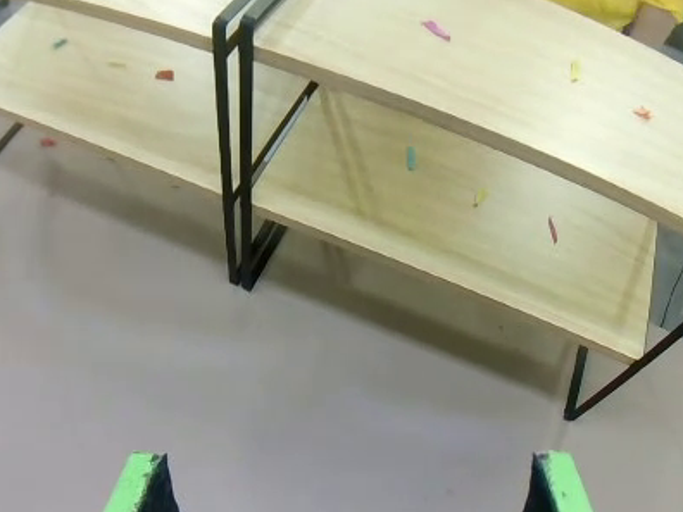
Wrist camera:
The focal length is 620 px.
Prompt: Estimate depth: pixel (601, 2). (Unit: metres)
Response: 0.838

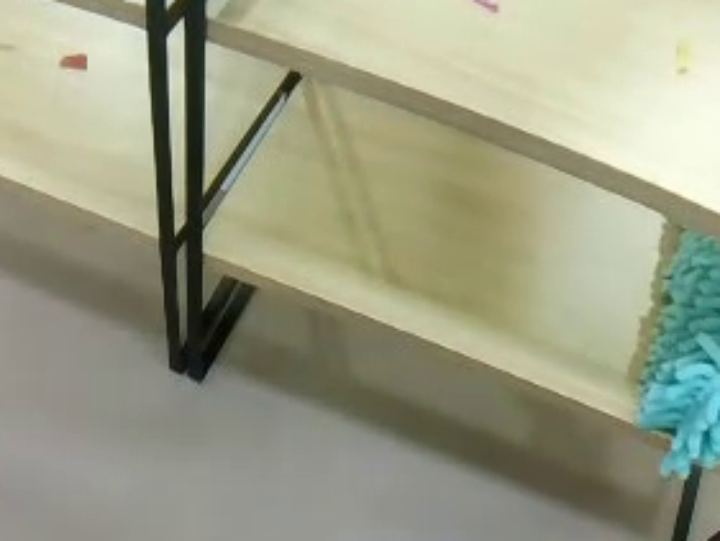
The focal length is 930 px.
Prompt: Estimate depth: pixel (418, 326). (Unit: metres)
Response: 0.555

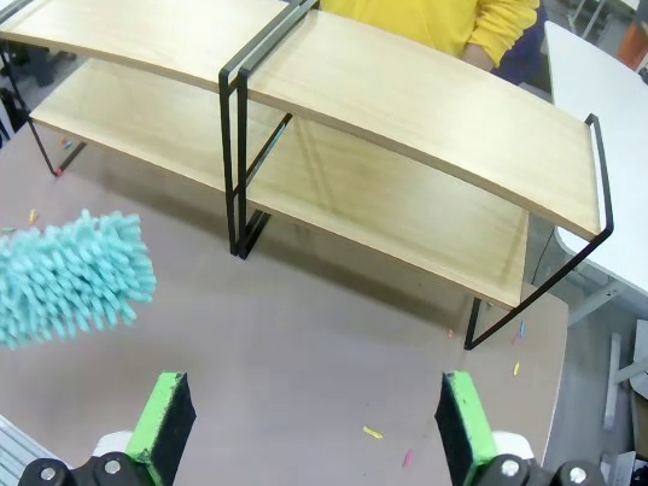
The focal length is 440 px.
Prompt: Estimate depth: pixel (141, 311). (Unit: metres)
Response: 0.622

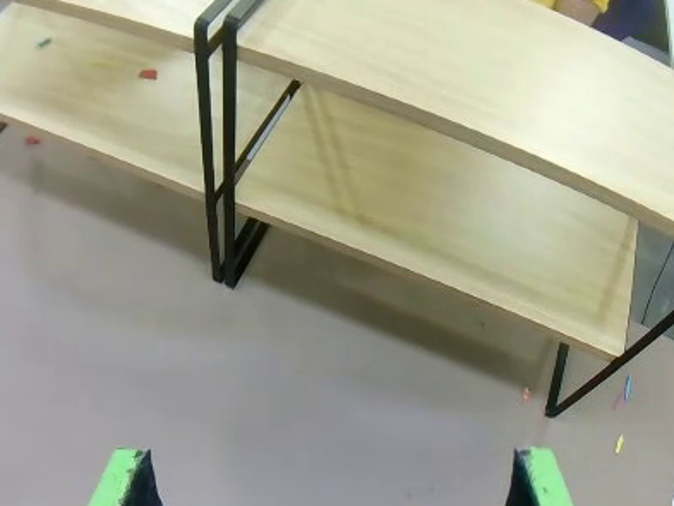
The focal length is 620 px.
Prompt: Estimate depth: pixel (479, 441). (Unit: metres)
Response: 0.639

